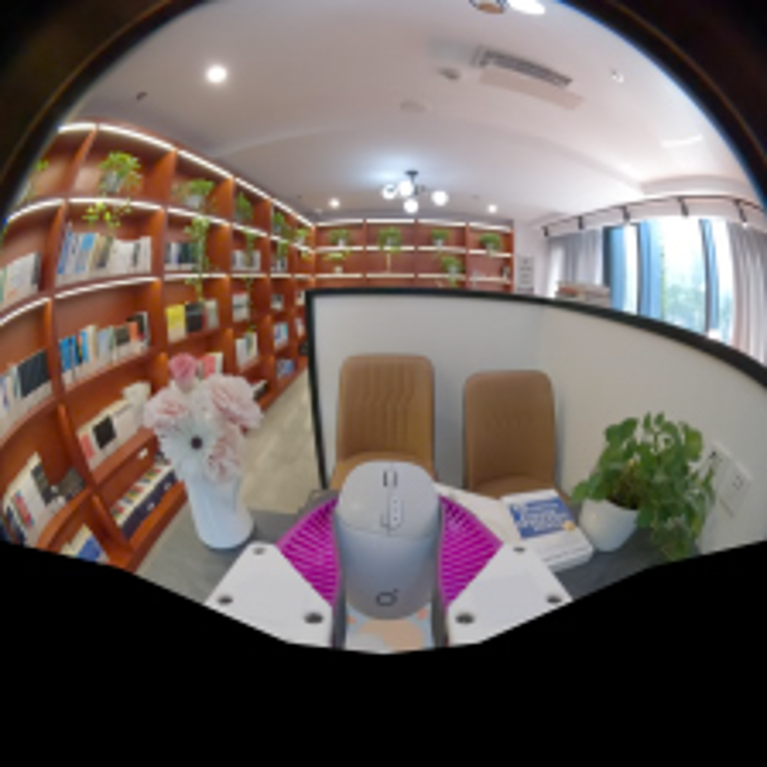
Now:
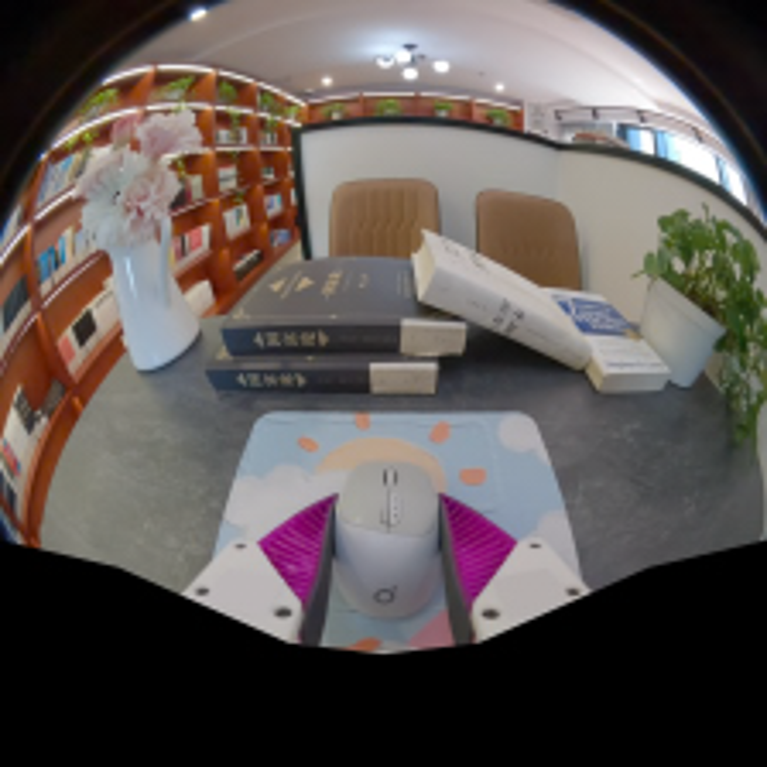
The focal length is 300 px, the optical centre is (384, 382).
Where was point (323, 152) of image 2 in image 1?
[333, 318]
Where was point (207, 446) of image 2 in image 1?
hidden
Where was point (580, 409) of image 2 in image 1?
hidden
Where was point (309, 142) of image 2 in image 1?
[322, 306]
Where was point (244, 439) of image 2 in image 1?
hidden
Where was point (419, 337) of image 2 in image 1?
hidden
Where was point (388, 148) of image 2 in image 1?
[391, 320]
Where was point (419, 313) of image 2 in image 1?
hidden
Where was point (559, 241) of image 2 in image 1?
[537, 408]
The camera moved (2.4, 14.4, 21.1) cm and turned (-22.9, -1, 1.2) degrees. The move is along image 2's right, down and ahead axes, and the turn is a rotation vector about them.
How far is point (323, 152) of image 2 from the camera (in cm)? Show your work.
Match in image 1: (333, 318)
Lens distortion: too large to triangulate
Depth ≈ 93.0 cm
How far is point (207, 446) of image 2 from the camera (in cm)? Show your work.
Match in image 1: hidden, so can't triangulate
Depth ≈ 23.7 cm
